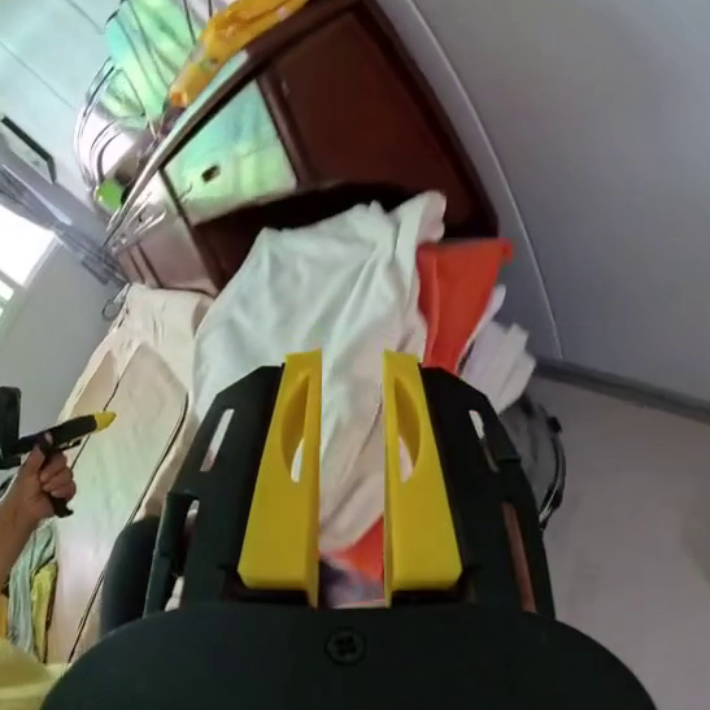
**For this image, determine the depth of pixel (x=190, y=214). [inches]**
approximately 18.4in

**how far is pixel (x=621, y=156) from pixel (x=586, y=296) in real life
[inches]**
approximately 10.2in

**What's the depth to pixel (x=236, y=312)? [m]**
approximately 0.413m

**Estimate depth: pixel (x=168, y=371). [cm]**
approximately 78.1cm

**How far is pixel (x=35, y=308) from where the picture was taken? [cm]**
approximately 179.8cm

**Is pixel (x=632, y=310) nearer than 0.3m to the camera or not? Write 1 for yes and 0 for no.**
0

